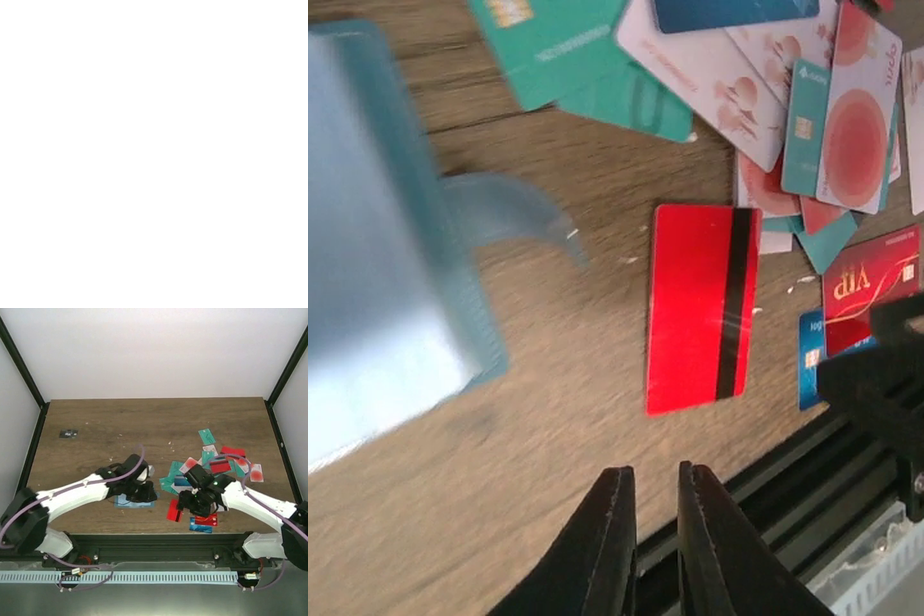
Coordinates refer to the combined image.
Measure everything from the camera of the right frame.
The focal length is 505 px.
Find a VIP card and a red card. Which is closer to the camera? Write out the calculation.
VIP card: at (867, 289), depth ≈ 27.3 cm
Red card: at (701, 309), depth ≈ 20.9 cm
Comparison: 20.9 < 27.3
Closer: red card
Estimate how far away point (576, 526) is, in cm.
6.8
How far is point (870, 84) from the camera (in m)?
0.236
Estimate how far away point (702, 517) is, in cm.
7.0
